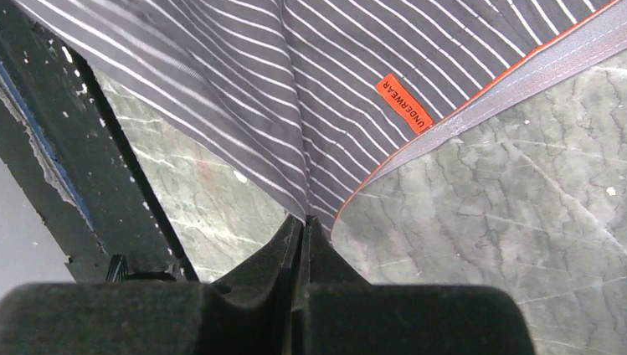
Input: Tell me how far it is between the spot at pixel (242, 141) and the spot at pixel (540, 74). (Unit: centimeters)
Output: approx. 13.0 cm
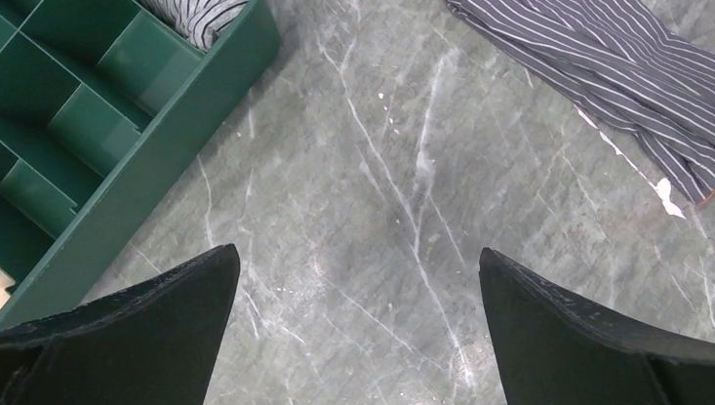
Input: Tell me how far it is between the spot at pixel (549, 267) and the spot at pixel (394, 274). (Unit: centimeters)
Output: approx. 11.4 cm
